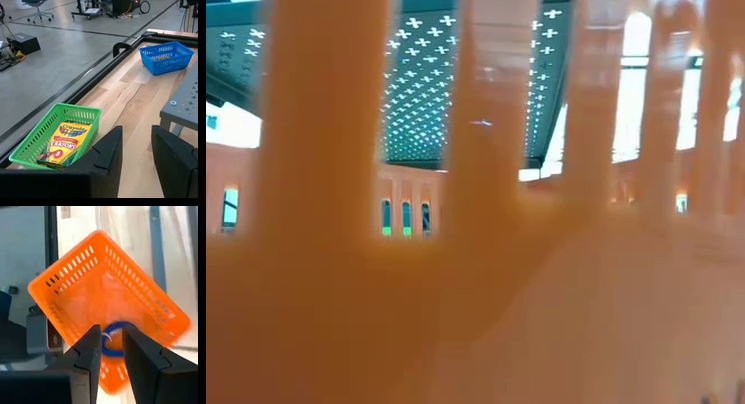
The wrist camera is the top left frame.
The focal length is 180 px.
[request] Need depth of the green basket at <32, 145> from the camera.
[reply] approx. 0.328 metres
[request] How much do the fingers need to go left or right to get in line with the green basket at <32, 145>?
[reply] left by 0.176 metres
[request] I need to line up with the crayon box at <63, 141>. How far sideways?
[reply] left by 0.123 metres
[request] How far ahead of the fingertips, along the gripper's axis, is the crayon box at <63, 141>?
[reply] approx. 0.199 metres
